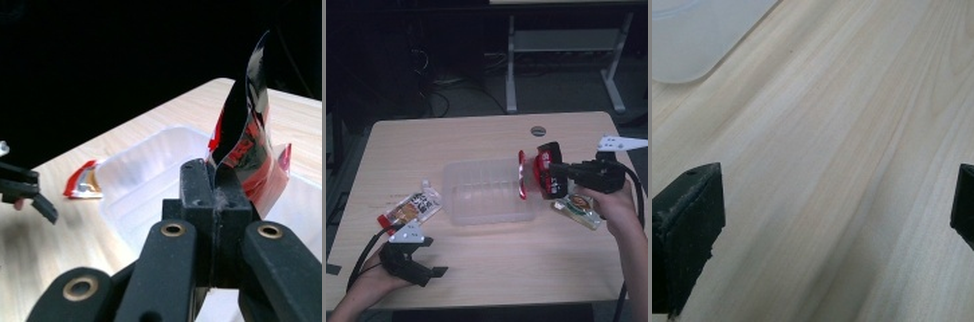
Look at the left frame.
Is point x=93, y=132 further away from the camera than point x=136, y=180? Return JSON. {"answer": true}
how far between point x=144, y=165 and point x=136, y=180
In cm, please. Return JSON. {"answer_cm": 2.1}
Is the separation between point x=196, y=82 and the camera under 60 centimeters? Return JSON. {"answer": false}
